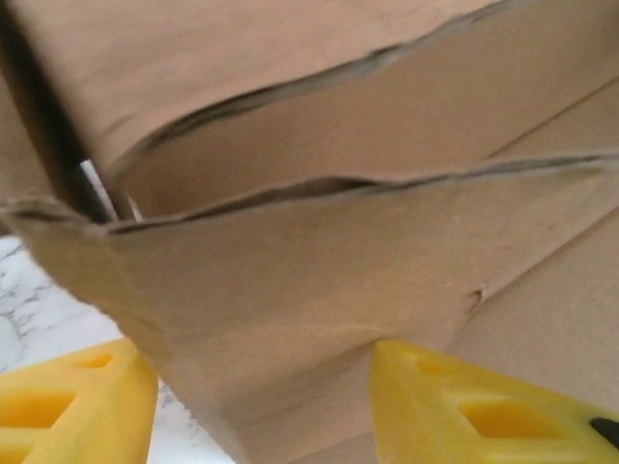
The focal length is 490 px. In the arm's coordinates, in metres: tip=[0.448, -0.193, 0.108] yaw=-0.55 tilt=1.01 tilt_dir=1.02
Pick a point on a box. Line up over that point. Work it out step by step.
Box: pixel (299, 289)
Going straight down, the gripper lands at: (264, 364)
Gap right in the image ~ 0.004 m
Gap up in the image ~ 0.003 m
Image right, in the arm's axes = (cos(yaw), sin(yaw)) = (cos(-0.55), sin(-0.55)) = (0.853, -0.523)
Image up, in the arm's axes = (-sin(yaw), cos(yaw)) = (0.523, 0.853)
Move = gap right * image right + gap up * image up = 0.004 * (0.853, -0.523) + 0.003 * (0.523, 0.853) = (0.005, 0.000) m
New position = tip + move = (0.448, -0.193) + (0.005, 0.000) = (0.453, -0.193) m
Distance to move = sqrt(0.005**2 + 0.000**2) = 0.005 m
Lined up already (within 0.02 m)? 0.005 < 0.02, so yes
